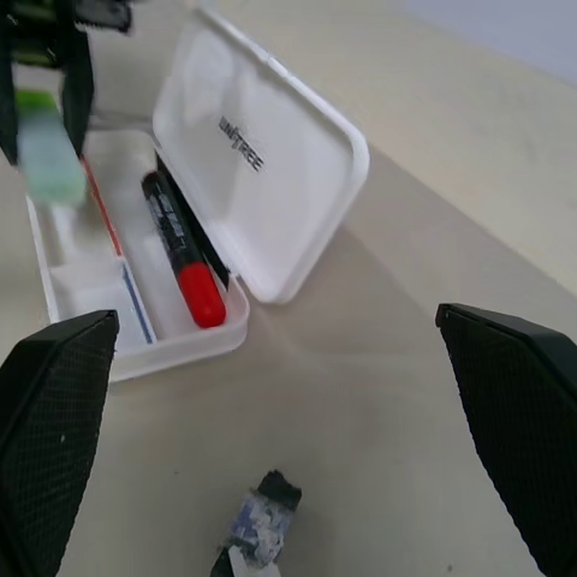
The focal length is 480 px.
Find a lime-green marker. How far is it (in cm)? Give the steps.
Location: (49, 162)
Opposite edges: (18, 158), (69, 140)
Apparent size = sqrt((69 - 18)^2 + (158 - 140)^2) = 54 px
Physical size ≈ 2.6 cm
Distance = focal length * physical size / apparent size = 480 * 2.6 / 54 = 23.1 cm
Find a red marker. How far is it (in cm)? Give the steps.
Location: (191, 271)
Opposite edges: (169, 255), (195, 244)
Apparent size = sqrt((195 - 169)^2 + (255 - 244)^2) = 28 px
Physical size ≈ 1.4 cm
Distance = focal length * physical size / apparent size = 480 * 1.4 / 28 = 24.0 cm
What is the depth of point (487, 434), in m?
0.083
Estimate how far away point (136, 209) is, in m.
0.289
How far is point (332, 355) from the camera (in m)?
0.223
